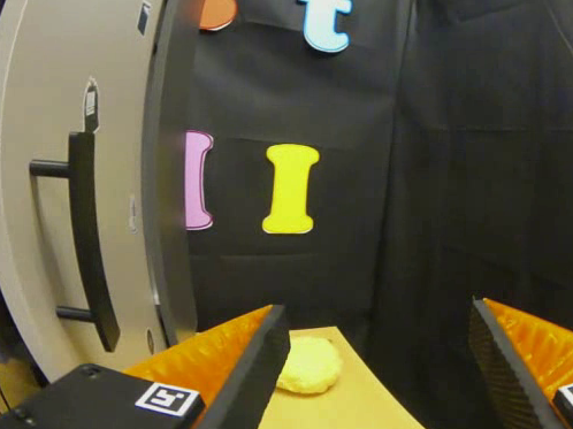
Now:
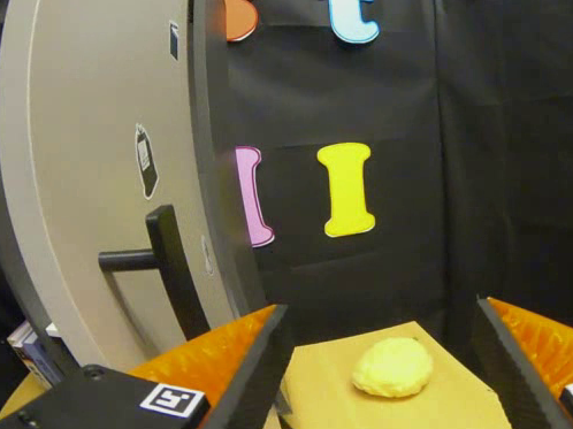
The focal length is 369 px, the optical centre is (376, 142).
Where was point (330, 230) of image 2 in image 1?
[268, 226]
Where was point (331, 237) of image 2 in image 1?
[268, 233]
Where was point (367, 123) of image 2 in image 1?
[321, 129]
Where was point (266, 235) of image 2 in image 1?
[204, 220]
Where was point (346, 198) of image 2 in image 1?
[288, 198]
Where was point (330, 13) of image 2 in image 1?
[305, 19]
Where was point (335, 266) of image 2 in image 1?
[266, 261]
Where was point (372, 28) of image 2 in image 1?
[342, 39]
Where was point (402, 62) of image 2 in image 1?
[365, 76]
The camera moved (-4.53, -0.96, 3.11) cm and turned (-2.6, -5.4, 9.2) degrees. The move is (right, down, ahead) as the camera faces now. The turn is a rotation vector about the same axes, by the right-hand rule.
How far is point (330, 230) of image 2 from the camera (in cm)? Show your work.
Match in image 1: (268, 226)
Lens distortion: too large to triangulate
Depth by eye ≈ 98.6 cm
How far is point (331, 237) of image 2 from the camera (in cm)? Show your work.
Match in image 1: (268, 233)
Lens distortion: too large to triangulate
Depth by eye ≈ 98.8 cm
